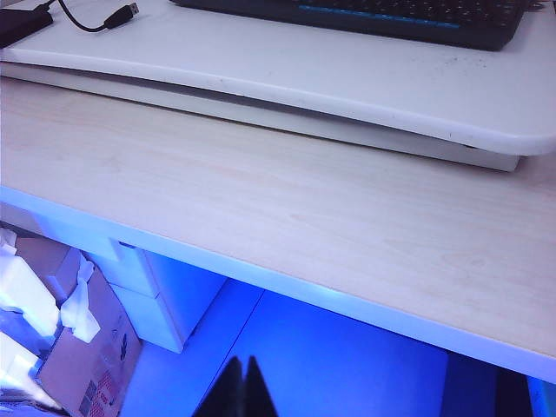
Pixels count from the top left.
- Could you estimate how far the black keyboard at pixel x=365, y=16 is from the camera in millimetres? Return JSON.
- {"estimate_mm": 430}
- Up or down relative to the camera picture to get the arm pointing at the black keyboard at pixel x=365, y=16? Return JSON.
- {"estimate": "up"}
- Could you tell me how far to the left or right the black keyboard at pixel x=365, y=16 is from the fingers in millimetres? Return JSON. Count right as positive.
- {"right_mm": 89}
